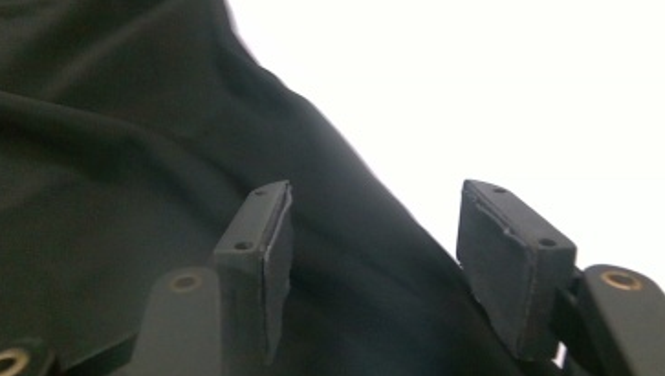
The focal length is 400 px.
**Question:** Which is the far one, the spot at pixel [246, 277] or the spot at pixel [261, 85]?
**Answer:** The spot at pixel [261, 85]

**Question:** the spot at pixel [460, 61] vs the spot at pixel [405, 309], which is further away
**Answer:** The spot at pixel [460, 61]

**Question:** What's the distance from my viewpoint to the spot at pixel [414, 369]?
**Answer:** About 104 mm

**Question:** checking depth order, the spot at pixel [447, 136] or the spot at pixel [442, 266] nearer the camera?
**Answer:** The spot at pixel [442, 266]

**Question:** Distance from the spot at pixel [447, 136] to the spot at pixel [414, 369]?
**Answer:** About 101 mm

